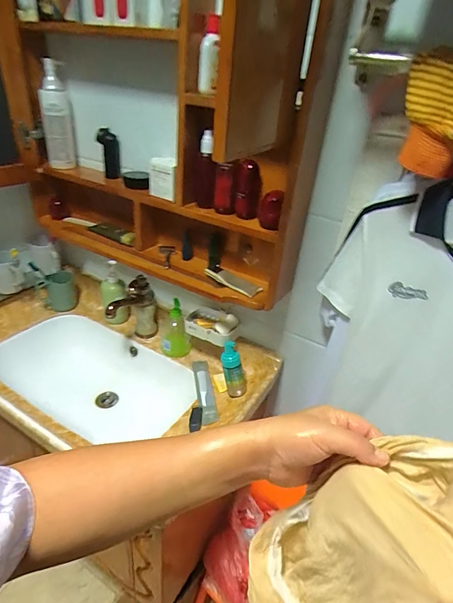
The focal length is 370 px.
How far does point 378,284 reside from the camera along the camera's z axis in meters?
0.65

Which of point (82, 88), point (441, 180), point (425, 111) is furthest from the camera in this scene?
point (82, 88)

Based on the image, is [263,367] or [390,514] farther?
[263,367]

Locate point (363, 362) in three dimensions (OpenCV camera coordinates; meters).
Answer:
(0.266, 0.120, 0.721)

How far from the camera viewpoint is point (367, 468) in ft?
1.03

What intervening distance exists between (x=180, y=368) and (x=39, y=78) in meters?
0.82

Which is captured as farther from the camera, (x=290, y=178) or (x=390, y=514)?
(x=290, y=178)

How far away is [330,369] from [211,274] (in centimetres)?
34.6

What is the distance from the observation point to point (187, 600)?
3.603 feet

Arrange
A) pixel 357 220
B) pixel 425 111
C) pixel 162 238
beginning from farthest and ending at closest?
pixel 162 238, pixel 357 220, pixel 425 111

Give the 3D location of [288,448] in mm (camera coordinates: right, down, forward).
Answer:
(55, 131, 330)

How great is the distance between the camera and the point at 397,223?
0.59 m

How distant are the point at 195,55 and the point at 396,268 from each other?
532 millimetres

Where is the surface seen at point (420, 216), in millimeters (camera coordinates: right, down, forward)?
(295, -129, 562)

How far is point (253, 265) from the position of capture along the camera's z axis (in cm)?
96.7

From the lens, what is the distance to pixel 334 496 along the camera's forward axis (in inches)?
12.82

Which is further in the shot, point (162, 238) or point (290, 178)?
point (162, 238)

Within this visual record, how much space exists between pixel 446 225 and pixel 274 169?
1.192 feet

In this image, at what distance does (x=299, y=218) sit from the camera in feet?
2.42

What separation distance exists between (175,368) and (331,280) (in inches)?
22.91

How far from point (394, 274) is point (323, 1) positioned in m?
0.42

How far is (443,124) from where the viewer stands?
46.4 cm

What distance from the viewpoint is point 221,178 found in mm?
783
